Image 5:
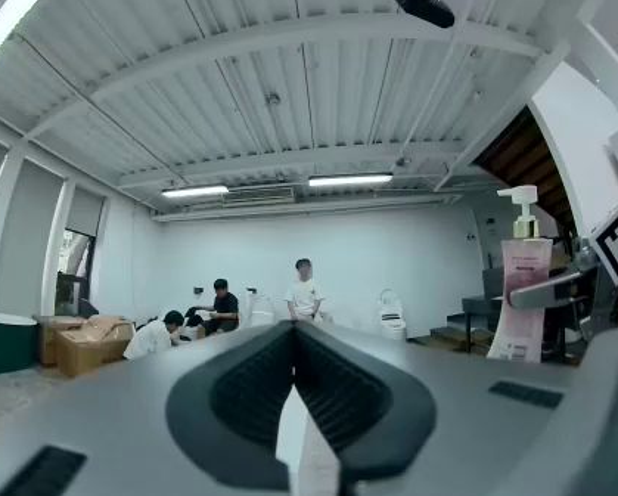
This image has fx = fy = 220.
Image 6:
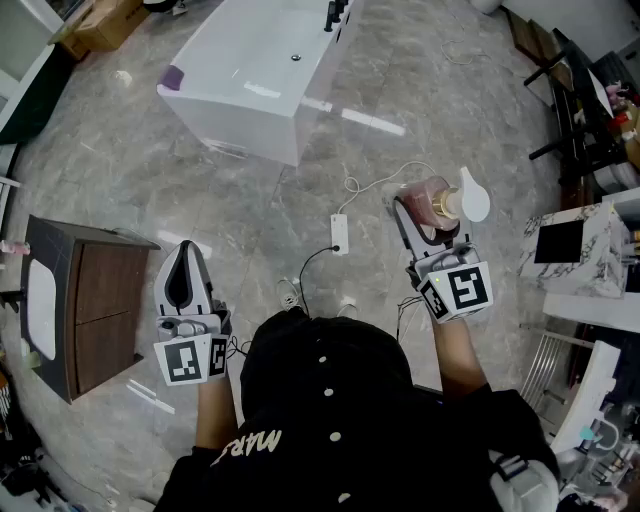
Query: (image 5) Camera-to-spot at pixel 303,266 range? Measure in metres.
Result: 3.29 metres
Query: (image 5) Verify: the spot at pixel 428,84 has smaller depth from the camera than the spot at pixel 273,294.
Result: Yes
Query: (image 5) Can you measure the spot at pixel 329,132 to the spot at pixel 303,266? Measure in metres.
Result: 1.89 metres
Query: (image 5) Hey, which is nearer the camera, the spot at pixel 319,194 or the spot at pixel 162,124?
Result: The spot at pixel 162,124
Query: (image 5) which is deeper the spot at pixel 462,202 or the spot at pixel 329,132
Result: The spot at pixel 462,202
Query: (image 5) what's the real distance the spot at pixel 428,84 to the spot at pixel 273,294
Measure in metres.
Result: 3.91 metres
